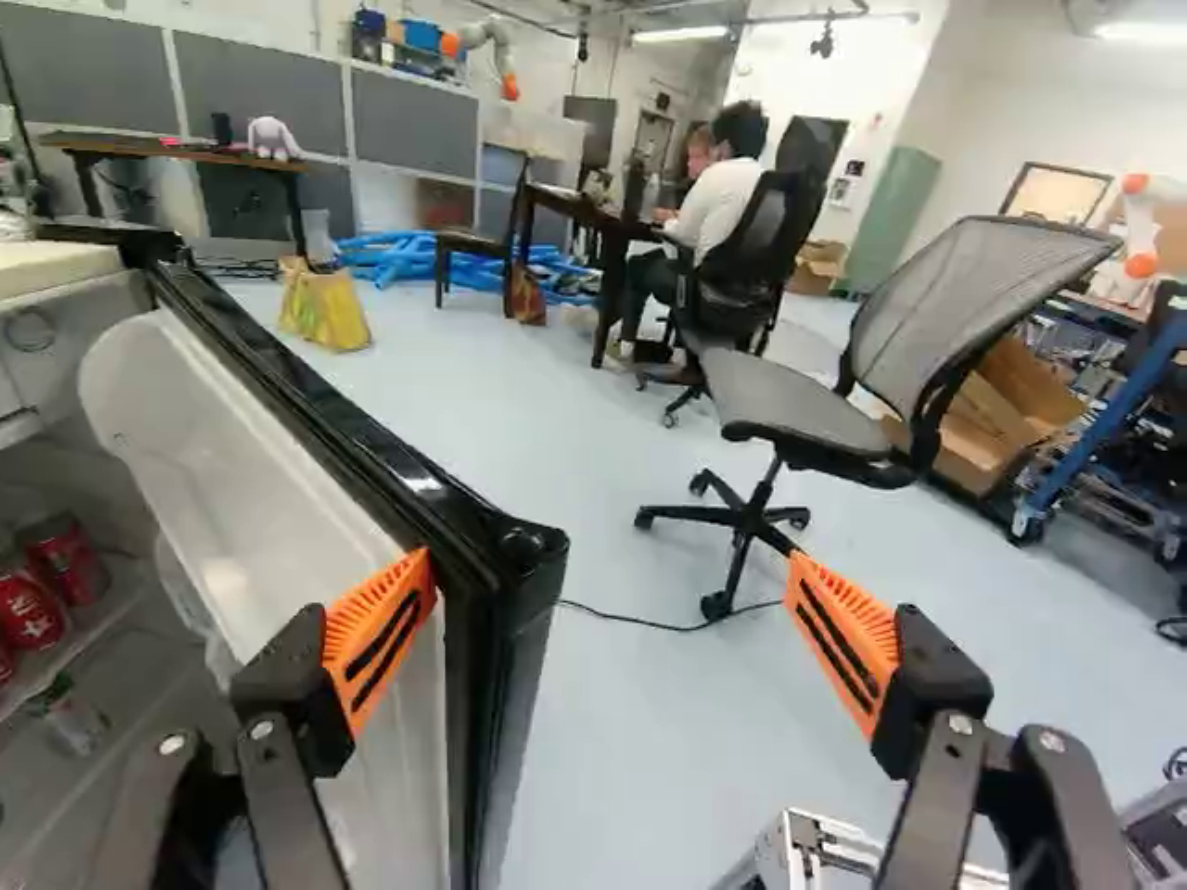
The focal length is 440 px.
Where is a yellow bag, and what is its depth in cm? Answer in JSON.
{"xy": [325, 310], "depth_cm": 195.6}
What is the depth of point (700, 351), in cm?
211.5
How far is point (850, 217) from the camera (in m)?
5.449
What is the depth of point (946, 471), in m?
2.045
